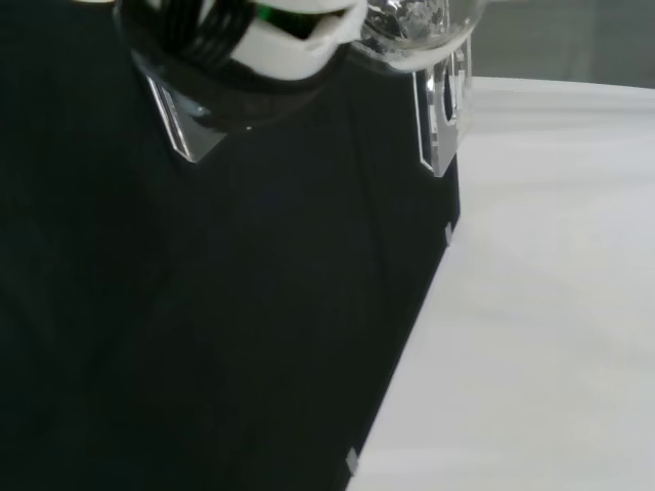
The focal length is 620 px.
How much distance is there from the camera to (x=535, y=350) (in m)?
0.842

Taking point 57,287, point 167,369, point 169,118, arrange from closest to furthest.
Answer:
point 57,287
point 169,118
point 167,369

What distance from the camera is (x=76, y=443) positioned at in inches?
15.13

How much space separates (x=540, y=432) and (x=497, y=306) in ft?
0.664

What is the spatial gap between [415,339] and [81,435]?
22.40 inches

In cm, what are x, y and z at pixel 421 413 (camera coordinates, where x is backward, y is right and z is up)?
(-80.1, 11.5, -21.4)

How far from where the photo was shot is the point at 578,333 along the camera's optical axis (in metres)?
0.850

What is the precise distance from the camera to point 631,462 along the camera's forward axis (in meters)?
0.714

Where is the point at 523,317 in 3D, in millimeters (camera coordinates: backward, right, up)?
(-885, 271, -100)

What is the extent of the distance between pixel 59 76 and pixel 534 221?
832mm

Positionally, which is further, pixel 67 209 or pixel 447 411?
pixel 447 411

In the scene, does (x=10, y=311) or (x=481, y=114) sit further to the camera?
(x=481, y=114)

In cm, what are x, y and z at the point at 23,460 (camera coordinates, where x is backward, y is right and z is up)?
(-35.2, -17.2, -12.0)

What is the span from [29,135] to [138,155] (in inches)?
3.12

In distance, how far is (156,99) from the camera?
16.04 inches

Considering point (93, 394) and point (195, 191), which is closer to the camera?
point (93, 394)

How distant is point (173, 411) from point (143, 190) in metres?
0.168

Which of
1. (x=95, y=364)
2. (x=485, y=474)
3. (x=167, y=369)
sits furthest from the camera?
(x=485, y=474)

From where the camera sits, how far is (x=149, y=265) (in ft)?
1.384

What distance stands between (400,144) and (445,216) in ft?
0.828

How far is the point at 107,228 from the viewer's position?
0.385 meters

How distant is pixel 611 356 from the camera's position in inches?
32.18

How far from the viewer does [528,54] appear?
4.648 feet
